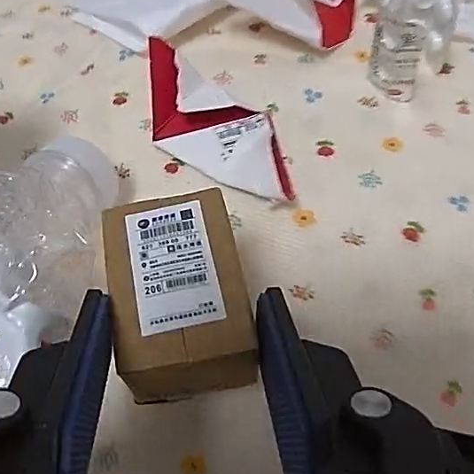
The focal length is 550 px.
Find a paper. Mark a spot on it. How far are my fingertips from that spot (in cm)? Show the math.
Where the fingertips would meet: pixel (184, 313), depth: about 12.9 cm
Paper: pixel (226, 141), depth: about 20.1 cm
Ahead = object depth - fingertip depth = 20.1 - 12.9 = 7.2 cm
Right of the fingertips: about 1.6 cm
Down from the fingertips: about -4.5 cm
Distance = sqrt(ahead^2 + right^2 + down^2) = sqrt(7.2^2 + 1.6^2 + (-4.5)^2) = 8.6 cm
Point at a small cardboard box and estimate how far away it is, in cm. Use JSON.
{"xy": [182, 308], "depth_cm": 11.7}
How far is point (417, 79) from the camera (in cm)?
21.3
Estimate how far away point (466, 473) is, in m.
0.064
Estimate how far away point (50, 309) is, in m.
0.132
